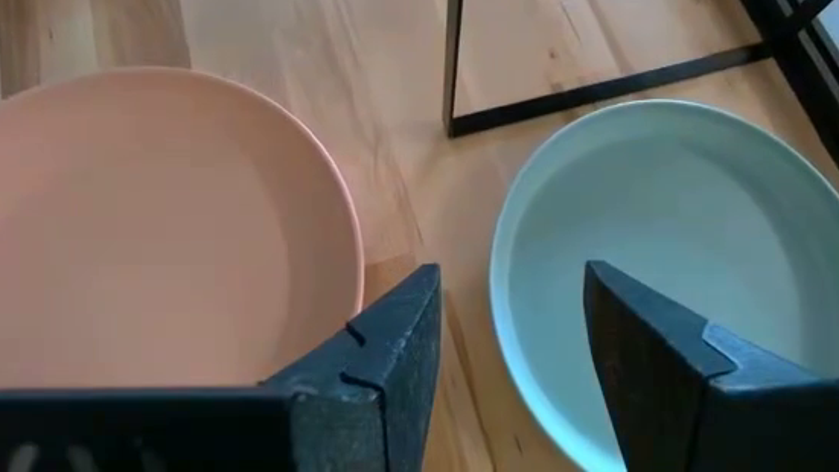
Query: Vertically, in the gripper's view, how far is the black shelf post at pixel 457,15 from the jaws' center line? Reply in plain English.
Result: Estimate: 55 mm up.
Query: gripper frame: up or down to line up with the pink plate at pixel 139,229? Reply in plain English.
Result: For pointing at the pink plate at pixel 139,229, the required vertical shift in gripper coordinates is down.
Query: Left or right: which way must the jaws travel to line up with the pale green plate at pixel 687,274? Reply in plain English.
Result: The pale green plate at pixel 687,274? right.
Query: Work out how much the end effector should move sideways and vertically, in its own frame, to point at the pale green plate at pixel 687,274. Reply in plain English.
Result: The gripper should go 98 mm right and 66 mm down.
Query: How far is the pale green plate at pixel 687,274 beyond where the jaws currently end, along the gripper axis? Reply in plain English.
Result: Roughly 120 mm ahead of the tips.
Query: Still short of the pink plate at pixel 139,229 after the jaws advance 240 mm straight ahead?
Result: no
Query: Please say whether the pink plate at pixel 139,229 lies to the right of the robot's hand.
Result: no
